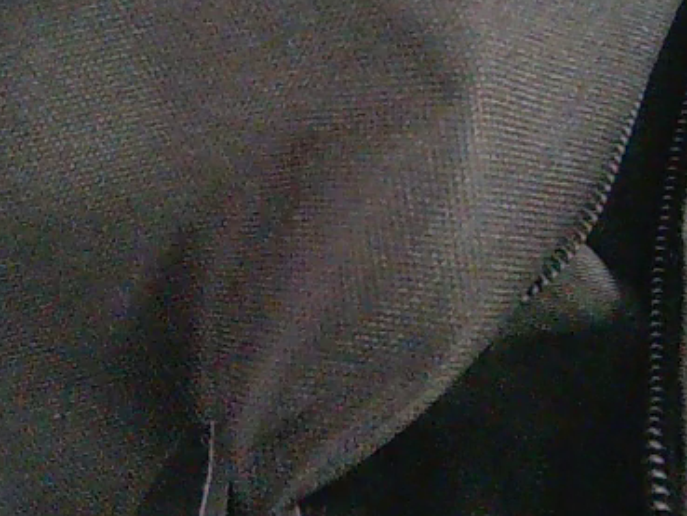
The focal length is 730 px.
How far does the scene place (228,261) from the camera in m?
0.113

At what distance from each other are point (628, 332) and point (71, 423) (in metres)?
0.093

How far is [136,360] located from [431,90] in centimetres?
6.4

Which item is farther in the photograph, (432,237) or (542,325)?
(542,325)

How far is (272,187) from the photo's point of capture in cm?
11.4

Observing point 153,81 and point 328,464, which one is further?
point 153,81

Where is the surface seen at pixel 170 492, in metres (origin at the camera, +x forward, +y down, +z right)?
(0.073, 0.024, -0.017)

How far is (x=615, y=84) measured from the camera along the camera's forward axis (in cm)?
12.4

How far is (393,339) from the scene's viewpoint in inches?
3.82

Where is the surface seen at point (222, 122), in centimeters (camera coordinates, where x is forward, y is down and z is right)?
(12.1, -2.3, -2.0)

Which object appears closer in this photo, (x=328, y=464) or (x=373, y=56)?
(x=328, y=464)

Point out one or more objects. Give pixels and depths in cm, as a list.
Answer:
- zipper [673,317]: 12.6 cm

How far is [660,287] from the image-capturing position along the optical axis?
129 mm

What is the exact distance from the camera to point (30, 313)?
11.8 cm

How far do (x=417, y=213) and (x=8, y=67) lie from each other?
0.249 ft

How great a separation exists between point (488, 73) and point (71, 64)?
0.070 meters

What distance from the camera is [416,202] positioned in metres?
0.103

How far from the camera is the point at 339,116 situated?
0.379 feet
